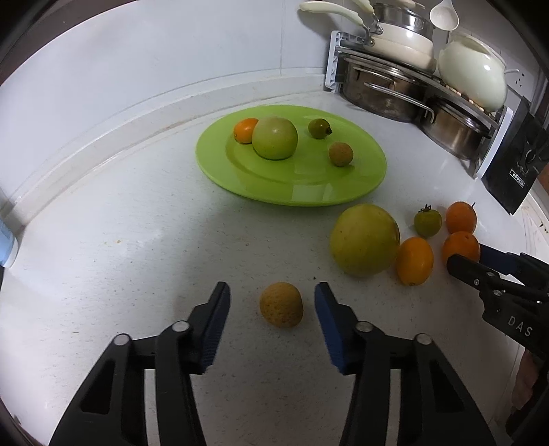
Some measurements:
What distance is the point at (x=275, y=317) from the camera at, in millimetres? 111 mm
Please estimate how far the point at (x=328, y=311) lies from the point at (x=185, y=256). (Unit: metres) 0.114 m
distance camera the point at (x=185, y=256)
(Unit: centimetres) 15.3 cm
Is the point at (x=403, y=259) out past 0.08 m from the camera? yes
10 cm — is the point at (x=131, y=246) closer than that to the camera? no
